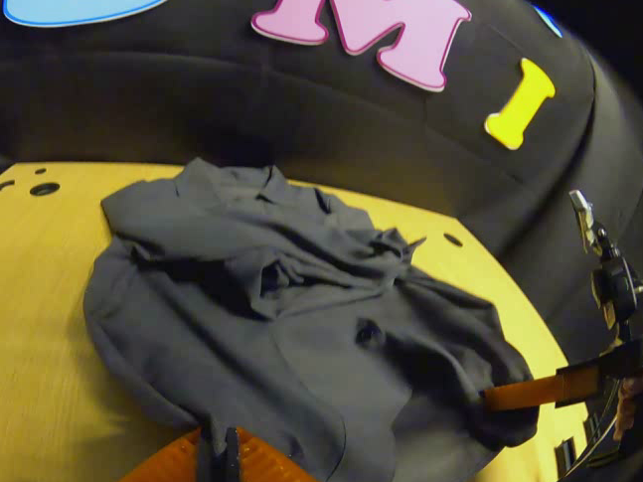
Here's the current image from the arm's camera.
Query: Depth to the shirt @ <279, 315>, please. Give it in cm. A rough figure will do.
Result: 29 centimetres.
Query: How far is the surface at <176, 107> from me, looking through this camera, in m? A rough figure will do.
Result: 0.44 metres.
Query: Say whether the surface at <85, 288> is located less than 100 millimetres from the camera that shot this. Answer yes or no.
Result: No.
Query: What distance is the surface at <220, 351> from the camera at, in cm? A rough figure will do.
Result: 23 centimetres.
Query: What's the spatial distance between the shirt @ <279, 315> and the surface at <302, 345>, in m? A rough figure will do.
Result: 0.04 metres.
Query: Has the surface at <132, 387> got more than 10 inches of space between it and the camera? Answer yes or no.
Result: No.
